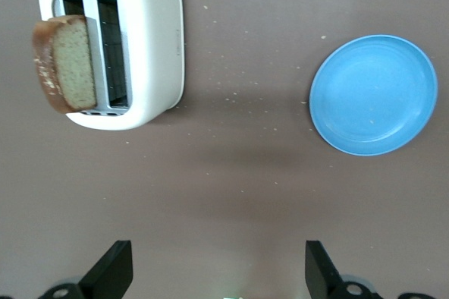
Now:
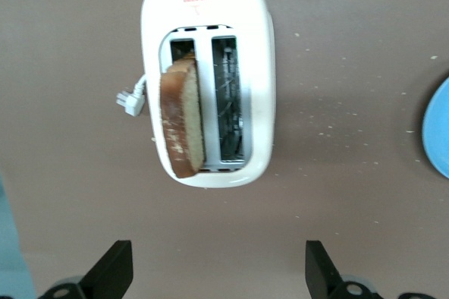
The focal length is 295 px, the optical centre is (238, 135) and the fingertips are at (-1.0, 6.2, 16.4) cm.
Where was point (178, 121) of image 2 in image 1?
[48, 60]
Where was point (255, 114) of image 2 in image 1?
[133, 66]
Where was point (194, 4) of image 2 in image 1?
out of view
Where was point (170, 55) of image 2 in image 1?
[63, 9]
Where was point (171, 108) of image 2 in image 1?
[41, 48]
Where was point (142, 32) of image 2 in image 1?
out of view
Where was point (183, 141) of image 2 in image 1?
[53, 78]
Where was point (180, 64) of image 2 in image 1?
[65, 16]
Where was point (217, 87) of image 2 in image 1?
[107, 42]
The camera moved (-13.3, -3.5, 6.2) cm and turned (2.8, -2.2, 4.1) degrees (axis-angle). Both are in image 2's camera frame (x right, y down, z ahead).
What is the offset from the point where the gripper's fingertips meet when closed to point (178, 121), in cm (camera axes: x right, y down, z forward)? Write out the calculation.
Match in image 1: (48, 60)
Lens distortion: small
With the camera's turn undone = (48, 60) rotated by (-2.8, 2.2, -4.1) degrees = (61, 90)
Parallax in x = 61 - 178 = -117 px
Pixels from centre = 61 - 238 = -177 px
Depth = (focal length * move right - pixels from centre * move ahead) / parallax = (295 * (-13.3) - (-177) * 6.2) / (-117) = (-3923.5 - (-1097.4)) / (-117) = -2826.1 / (-117) = 24.2 cm
Right of the camera = (x - centre x) * depth / focal length = (178 - 238) * 24.2 / 295 = -4.9 cm
Down from the camera = (y - centre y) * depth / focal length = (121 - 135) * 24.2 / 295 = -1.1 cm
From the fingertips = (right, down, depth) - fingertips = (-4.9, -1.1, 24.2) - (-1.0, 6.2, 16.4) = (-3.9, -7.3, 7.8) cm
If I closed now, would that point be between the fingertips? no
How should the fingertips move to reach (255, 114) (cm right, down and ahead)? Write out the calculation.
Match in image 1: (133, 66)
Lens distortion: small
With the camera's turn undone = (133, 66) rotated by (-2.8, 2.2, -4.1) degrees = (142, 89)
Parallax in x = 142 - 255 = -113 px
Pixels from centre = 142 - 238 = -96 px
Depth = (focal length * move right - pixels from centre * move ahead) / parallax = (295 * (-13.3) - (-96) * 6.2) / (-113) = (-3923.5 - (-595.2)) / (-113) = -3328.3 / (-113) = 29.5 cm
Right of the camera = (x - centre x) * depth / focal length = (255 - 238) * 29.5 / 295 = 1.7 cm
Down from the camera = (y - centre y) * depth / focal length = (114 - 135) * 29.5 / 295 = -2.1 cm
From the fingertips = (right, down, depth) - fingertips = (1.7, -2.1, 29.5) - (-1.0, 6.2, 16.4) = (2.7, -8.3, 13.1) cm
If I closed now, would that point be between the fingertips? no
